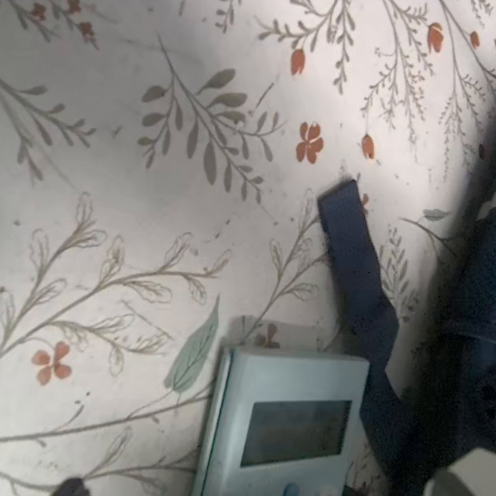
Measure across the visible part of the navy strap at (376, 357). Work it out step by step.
Physical size ≈ 14.5 cm
Edges: (341, 185), (398, 461)
Size in the image = √((398 - 341)² + (461 - 185)²) = 282 px
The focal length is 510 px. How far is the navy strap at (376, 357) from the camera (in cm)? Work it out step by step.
Distance = focal length · physical size / size in the image = 510 · 14.5 / 282 = 26.2 cm
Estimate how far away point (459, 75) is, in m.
0.283
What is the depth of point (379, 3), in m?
0.233
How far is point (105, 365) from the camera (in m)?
0.163
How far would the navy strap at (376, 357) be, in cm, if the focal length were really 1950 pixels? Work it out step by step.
Distance = focal length · physical size / size in the image = 1950 · 14.5 / 282 = 100.3 cm
